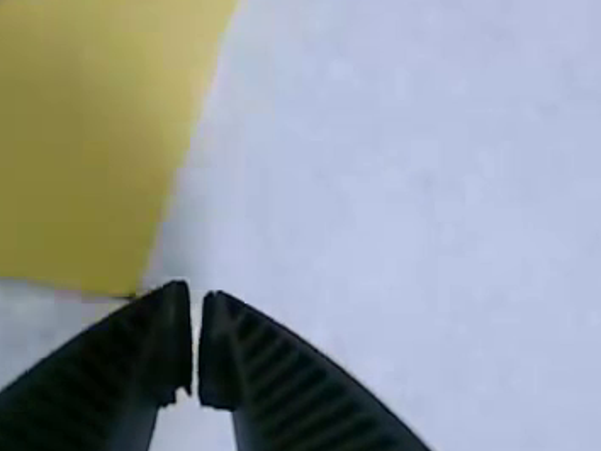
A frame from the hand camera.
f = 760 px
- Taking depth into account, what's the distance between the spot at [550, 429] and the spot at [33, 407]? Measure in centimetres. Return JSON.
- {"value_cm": 12.9}
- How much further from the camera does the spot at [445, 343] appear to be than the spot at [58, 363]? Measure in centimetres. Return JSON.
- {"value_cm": 6.0}
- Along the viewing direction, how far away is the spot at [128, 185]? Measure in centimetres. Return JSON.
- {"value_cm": 13.2}
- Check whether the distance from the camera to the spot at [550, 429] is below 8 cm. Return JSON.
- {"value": false}
